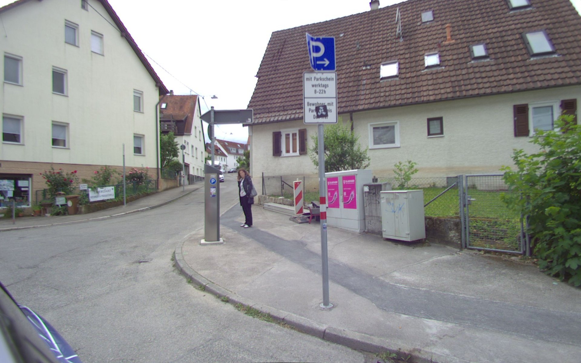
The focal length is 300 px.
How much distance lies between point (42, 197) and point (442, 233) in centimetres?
1872

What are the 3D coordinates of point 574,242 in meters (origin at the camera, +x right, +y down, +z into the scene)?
(3.88, 0.81, 4.07)

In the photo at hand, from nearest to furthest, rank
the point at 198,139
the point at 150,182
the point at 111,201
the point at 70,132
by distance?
1. the point at 111,201
2. the point at 70,132
3. the point at 150,182
4. the point at 198,139

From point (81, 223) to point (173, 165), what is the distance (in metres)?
21.6

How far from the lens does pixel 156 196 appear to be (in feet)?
69.4

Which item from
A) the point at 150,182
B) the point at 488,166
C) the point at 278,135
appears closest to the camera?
the point at 488,166

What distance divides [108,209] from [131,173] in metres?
3.84

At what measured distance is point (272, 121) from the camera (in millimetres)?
13983

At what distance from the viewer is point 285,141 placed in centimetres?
1431

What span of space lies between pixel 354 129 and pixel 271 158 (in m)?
4.07

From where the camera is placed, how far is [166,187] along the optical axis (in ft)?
80.8

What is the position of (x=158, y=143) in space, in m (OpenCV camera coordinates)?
(-9.63, -2.70, 22.71)

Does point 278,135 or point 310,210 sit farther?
point 278,135

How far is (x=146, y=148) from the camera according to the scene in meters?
21.9

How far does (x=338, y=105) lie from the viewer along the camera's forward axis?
12.2 ft

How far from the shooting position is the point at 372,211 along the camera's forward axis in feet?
23.8

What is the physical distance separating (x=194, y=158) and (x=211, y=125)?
3509 cm

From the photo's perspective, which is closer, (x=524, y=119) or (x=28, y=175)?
(x=524, y=119)

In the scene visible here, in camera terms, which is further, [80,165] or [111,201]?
[80,165]

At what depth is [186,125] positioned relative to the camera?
40153 millimetres

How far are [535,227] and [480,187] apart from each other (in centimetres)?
652

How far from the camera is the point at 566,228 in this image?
4.22 metres

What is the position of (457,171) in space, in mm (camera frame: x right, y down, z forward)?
(6458, -313, 11391)
